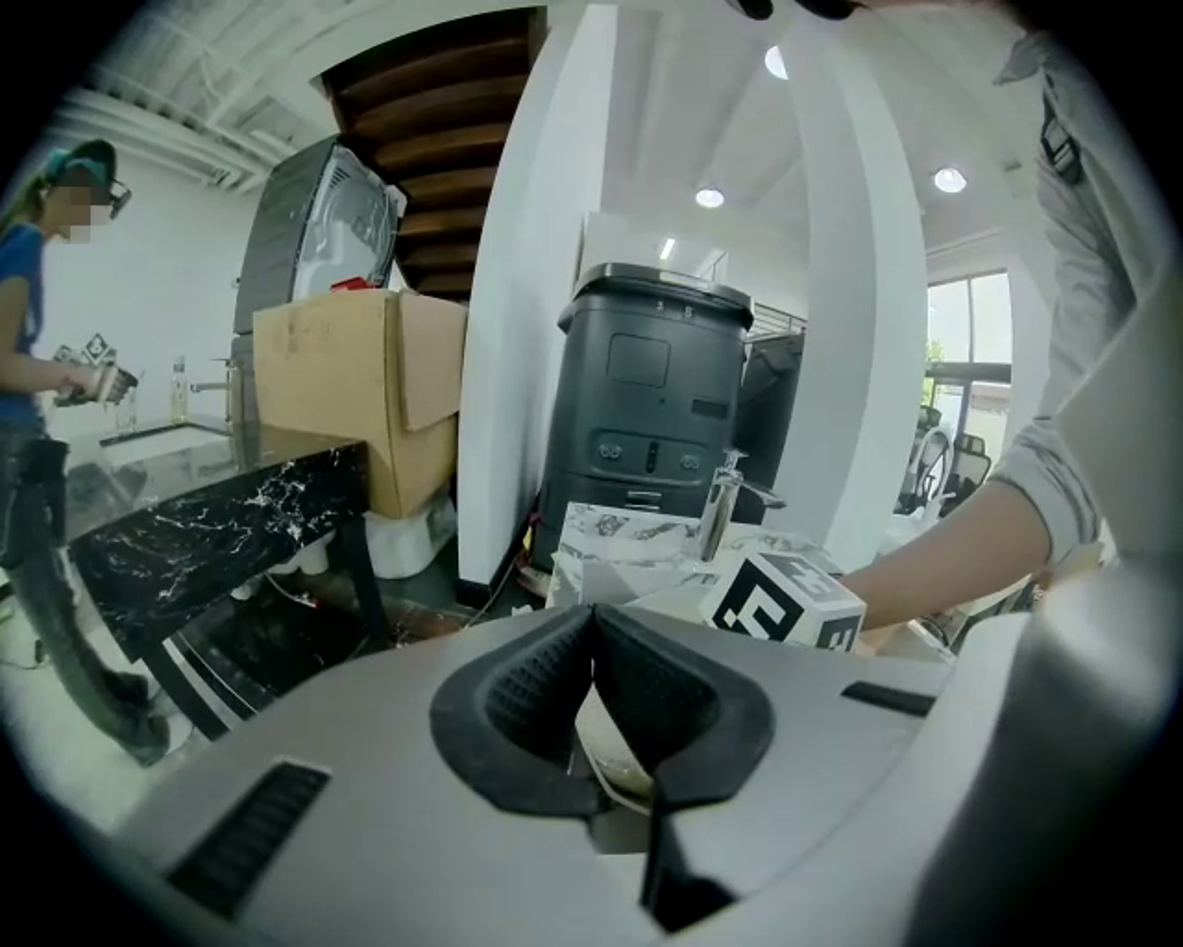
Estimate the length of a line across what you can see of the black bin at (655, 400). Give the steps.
True span: about 54.9 cm
Edge pixels: (554, 413), (734, 433)
Span in pixels = sqrt((734 - 554)^2 + (433 - 413)^2) = 181 px
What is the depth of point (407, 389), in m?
0.46
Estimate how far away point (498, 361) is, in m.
0.65
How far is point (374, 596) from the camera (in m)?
0.55
